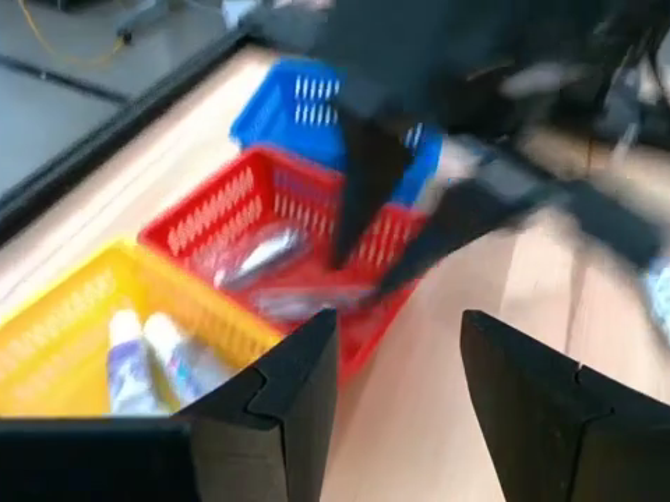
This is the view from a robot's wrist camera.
What's the spatial distance between the yellow basket near (38,342) and the surface at (293,304)?

~13.9 cm.

Is the surface at (43,276) farther from the camera than the yellow basket near (38,342), or is it the other way around?

The surface at (43,276).

How far does the surface at (462,477) lie from the point of view of this shot?

~23.5 cm.

Looking at this photo, what's the depth of the surface at (76,360)?

~26.5 cm.

Depth comparison between the surface at (50,227) and the surface at (362,94): which is farther?

The surface at (50,227).

i need the depth for the surface at (392,241)

~29.9 cm.

what depth is the surface at (293,304) at

~29.1 cm.

Not the pixel distance, the real one: how far is the surface at (43,276) from the surface at (362,94)?

~26.0 cm.

